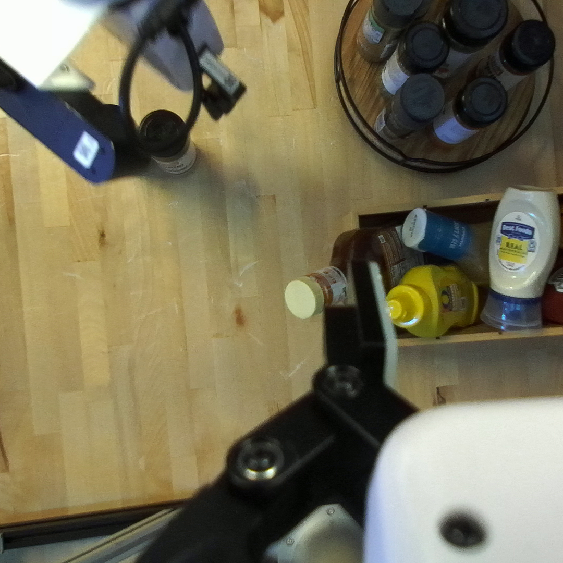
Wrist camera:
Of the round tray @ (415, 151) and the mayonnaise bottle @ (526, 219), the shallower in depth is the mayonnaise bottle.
